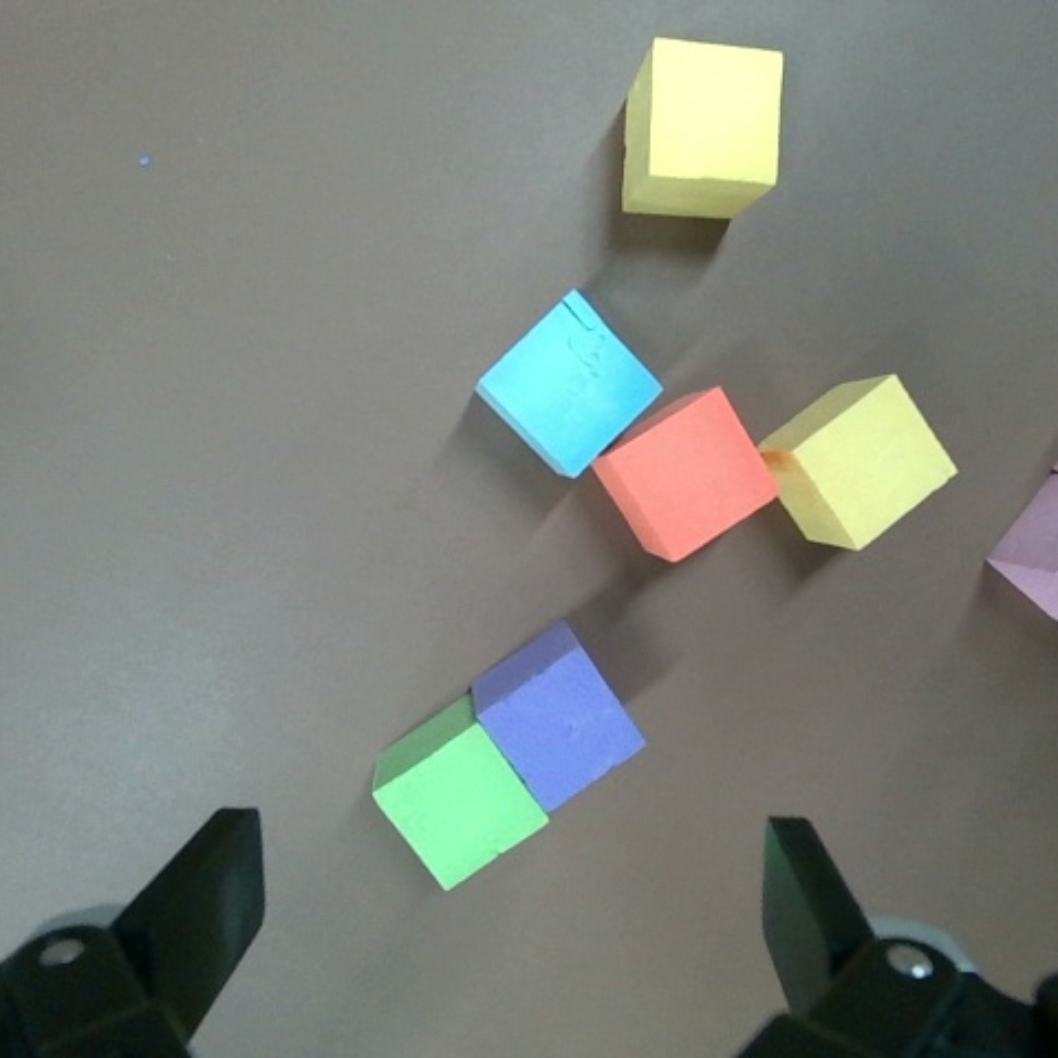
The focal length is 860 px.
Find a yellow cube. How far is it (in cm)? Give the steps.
Position in the image: (706, 100)
Opposite edges: (697, 214), (707, 45)
Apparent span = sqrt((707 - 697)^2 + (214 - 45)^2) = 169 px
Physical span: about 7.4 cm
Depth = focal length * physical span / apparent span = 860 * 7.4 / 169 = 37.7 cm
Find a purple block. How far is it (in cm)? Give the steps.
Position in the image: (549, 710)
Opposite edges: (512, 657), (596, 778)
Apparent span = sqrt((596 - 512)^2 + (778 - 657)^2) = 147 px
Physical span: about 7.3 cm
Depth = focal length * physical span / apparent span = 860 * 7.3 / 147 = 42.7 cm
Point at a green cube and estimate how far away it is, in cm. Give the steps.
Position in the image: (446, 787)
Opposite edges: (399, 831), (505, 760)
Apparent span = sqrt((505 - 399)^2 + (831 - 760)^2) = 128 px
Physical span: about 5.9 cm
Depth = focal length * physical span / apparent span = 860 * 5.9 / 128 = 39.6 cm
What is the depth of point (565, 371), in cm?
38.5
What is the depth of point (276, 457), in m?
0.428
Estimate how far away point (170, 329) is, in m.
0.416
